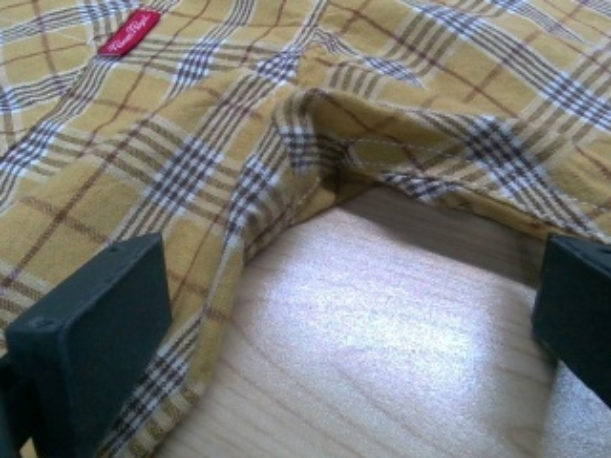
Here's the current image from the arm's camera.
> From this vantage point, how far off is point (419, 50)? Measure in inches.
About 5.0 inches.
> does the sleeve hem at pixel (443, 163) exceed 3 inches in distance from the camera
Yes.
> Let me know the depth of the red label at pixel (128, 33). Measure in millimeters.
About 142 millimeters.
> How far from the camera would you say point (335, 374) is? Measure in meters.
About 0.092 meters.
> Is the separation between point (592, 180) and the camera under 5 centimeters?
No.
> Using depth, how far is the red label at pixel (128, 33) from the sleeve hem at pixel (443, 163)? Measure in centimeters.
About 11.4 centimeters.
